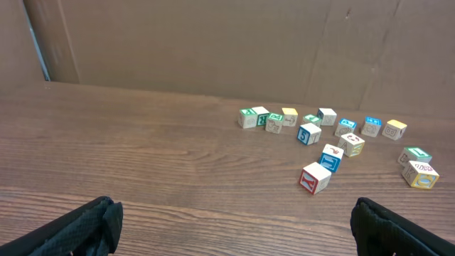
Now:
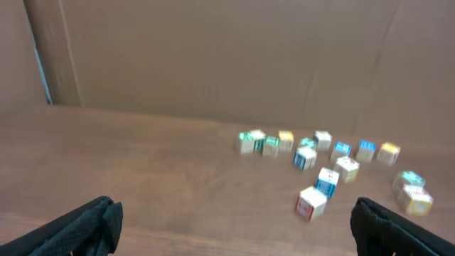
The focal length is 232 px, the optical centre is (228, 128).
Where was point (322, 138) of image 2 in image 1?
[326, 114]
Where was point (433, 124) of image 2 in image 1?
[442, 99]
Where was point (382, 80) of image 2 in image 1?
[391, 53]
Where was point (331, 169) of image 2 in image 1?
[336, 145]
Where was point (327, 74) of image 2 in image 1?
[333, 47]
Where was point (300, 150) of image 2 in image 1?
[304, 126]
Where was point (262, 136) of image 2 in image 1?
[265, 112]
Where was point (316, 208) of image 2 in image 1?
[320, 181]
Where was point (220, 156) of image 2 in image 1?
[221, 132]
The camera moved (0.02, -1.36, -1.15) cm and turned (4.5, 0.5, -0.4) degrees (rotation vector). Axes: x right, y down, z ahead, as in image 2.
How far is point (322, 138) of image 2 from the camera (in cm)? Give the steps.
Same point in image 1: (326, 114)
Lens distortion: small
With the camera's turn undone = (326, 114) rotated by (-4.5, -0.5, 0.4) degrees = (324, 133)
Disparity in y = 133 - 138 = -5 px, too small to triangulate
Depth ≈ 52.3 cm
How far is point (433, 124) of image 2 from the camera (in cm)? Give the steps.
Same point in image 1: (442, 99)
Lens distortion: small
With the camera's turn undone = (442, 99) rotated by (-4.5, -0.5, 0.4) degrees = (437, 119)
Disparity in y = 119 - 124 = -5 px, too small to triangulate
Depth ≈ 61.1 cm
